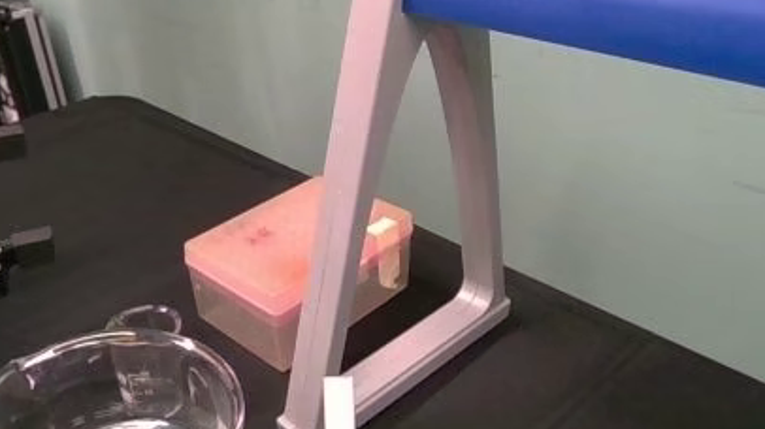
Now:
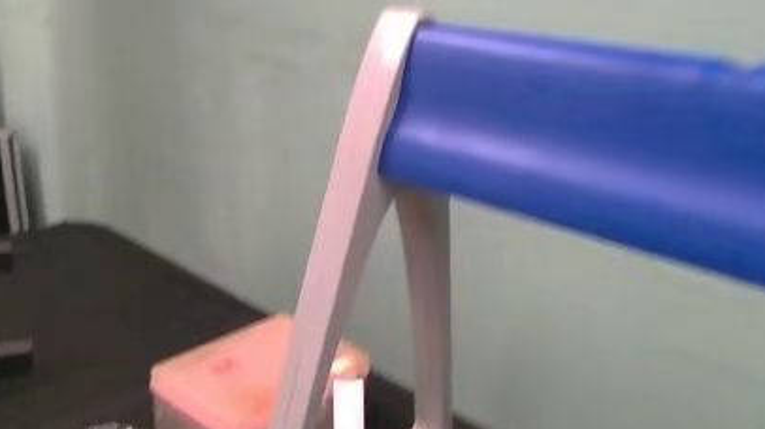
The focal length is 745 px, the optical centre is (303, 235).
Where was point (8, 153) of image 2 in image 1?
[36, 31]
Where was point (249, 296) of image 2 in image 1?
[288, 161]
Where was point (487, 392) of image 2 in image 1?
[541, 241]
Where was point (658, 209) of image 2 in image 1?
[741, 23]
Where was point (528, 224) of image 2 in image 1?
[582, 60]
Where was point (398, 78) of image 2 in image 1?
out of view
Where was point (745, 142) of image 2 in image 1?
out of view
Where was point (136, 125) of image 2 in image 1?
out of view
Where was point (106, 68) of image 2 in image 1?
out of view
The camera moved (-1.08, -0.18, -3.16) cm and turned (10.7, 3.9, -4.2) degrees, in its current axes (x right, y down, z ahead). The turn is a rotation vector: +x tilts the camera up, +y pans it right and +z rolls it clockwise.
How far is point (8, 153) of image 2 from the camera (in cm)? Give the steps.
In image 1: (36, 31)
Lens distortion: small
Without the rotation = (36, 31) rotated by (-10.7, -3.9, 4.2) degrees = (-1, 151)
Parallax in x = -1 - 8 = -9 px, too small to triangulate
Estimated depth ≈ 159.1 cm
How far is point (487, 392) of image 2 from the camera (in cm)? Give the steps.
In image 1: (541, 241)
Lens distortion: small
Without the rotation = (541, 241) rotated by (-10.7, -3.9, 4.2) degrees = (484, 396)
Parallax in y = 396 - 392 = 4 px, too small to triangulate
Estimated depth ≈ 82.9 cm
